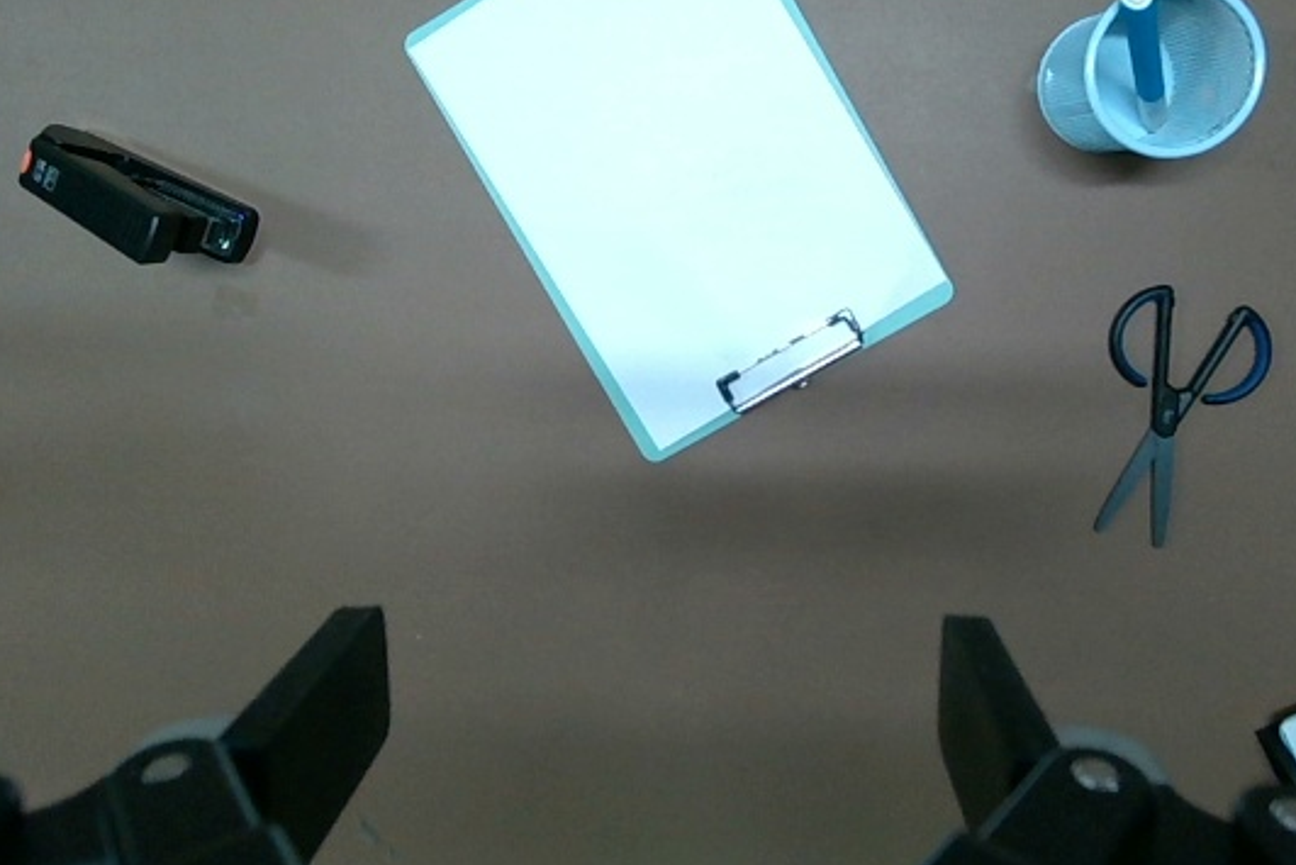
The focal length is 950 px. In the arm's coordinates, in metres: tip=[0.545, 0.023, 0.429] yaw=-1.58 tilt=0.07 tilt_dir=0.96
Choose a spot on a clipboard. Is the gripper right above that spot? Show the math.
Clipboard: pixel (680, 157)
Going straight down, the gripper lands at: (751, 338)
Gap right in the picture ≈ -0.043 m
Gap up in the picture ≈ 0.113 m
Picture right, in the arm's axes = (cos(yaw), sin(yaw)) = (cos(-1.58), sin(-1.58)) = (-0.009, -1.000)
Picture up, in the arm's axes = (-sin(yaw), cos(yaw)) = (1.000, -0.009)
Move = gap right * picture right + gap up * picture up = -0.043 * (-0.009, -1.000) + 0.113 * (1.000, -0.009) = (0.113, 0.042) m
Target = tip + move = (0.545, 0.023) + (0.113, 0.042) = (0.658, 0.065) m
Distance to move = sqrt(0.113^2 + 0.042^2) = 0.121 m
Lined up (within 0.02 m)? 0.121 >= 0.02, so no
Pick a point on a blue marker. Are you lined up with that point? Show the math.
Blue marker: pixel (1138, 45)
Going straight down, the gripper lands at: (751, 338)
Gap right in the picture ≈ 0.204 m
Gap up in the picture ≈ 0.161 m
Picture right, in the arm's axes = (cos(yaw), sin(yaw)) = (cos(-1.58), sin(-1.58)) = (-0.009, -1.000)
Picture up, in the arm's axes = (-sin(yaw), cos(yaw)) = (1.000, -0.009)
Move = gap right * picture right + gap up * picture up = 0.204 * (-0.009, -1.000) + 0.161 * (1.000, -0.009) = (0.159, -0.205) m
Target = tip + move = (0.545, 0.023) + (0.159, -0.205) = (0.704, -0.182) m
Distance to move = sqrt(0.159^2 + (-0.205)^2) = 0.259 m
Lined up (within 0.02 m)? 0.259 >= 0.02, so no
